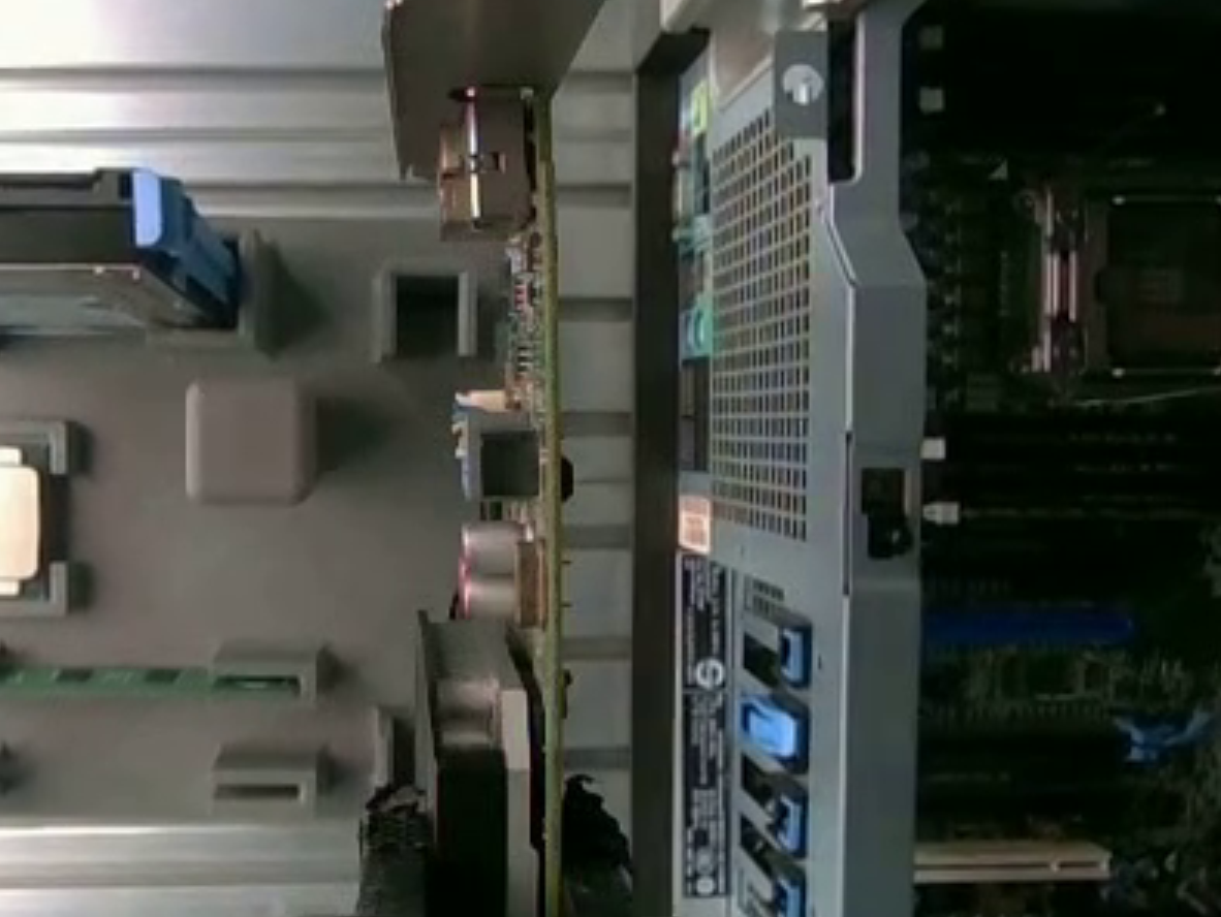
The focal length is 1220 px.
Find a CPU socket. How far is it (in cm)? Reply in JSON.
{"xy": [1154, 283], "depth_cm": 41.2}
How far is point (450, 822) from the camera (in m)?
0.14
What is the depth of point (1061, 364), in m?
0.41
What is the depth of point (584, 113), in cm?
42.6
